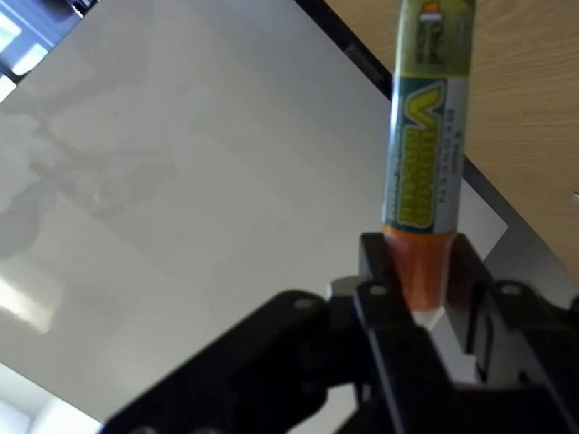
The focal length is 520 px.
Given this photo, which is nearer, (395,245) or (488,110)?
(395,245)

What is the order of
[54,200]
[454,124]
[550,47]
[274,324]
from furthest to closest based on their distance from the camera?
[54,200] > [550,47] > [454,124] > [274,324]

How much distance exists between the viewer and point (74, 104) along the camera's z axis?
732 mm

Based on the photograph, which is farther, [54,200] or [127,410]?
[54,200]

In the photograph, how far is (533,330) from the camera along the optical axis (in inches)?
4.00

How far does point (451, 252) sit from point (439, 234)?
0.46 inches

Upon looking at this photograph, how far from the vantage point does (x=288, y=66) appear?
2.627 feet

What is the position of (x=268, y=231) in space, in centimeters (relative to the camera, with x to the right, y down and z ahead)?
(-3.2, 2.3, 81.8)

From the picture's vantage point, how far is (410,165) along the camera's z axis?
0.14 metres

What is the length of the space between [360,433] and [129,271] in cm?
72.9

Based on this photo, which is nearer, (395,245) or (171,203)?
(395,245)

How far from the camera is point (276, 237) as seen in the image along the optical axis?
0.82 metres

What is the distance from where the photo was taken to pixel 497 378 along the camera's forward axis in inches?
4.66

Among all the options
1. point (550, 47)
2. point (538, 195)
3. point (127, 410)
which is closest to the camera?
point (127, 410)

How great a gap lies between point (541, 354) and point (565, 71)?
1.249 ft

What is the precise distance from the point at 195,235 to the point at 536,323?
2.329 ft

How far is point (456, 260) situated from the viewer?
150 mm

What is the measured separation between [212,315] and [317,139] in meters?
0.32

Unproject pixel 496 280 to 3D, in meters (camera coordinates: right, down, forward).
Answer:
(0.053, 0.016, 0.131)

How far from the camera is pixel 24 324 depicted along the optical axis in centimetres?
74.6

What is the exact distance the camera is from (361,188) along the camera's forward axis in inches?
33.53

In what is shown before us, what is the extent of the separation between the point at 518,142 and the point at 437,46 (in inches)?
18.25

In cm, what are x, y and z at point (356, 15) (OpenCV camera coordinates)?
(7.3, -21.8, 55.6)
